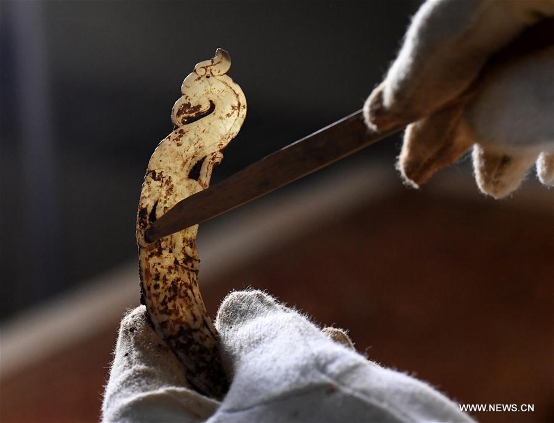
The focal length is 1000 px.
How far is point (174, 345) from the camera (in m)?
0.38
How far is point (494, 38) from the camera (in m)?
0.30
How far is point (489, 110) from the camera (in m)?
0.30
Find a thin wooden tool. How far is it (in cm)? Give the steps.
Location: (271, 172)
Edge pixels: (145, 234), (402, 126)
Span in the image = sqrt((402 - 145)^2 + (234 - 126)^2) = 279 px
Actual span: about 9.5 cm
Distance = focal length * actual span / span in the image = 1000 * 9.5 / 279 = 34.1 cm
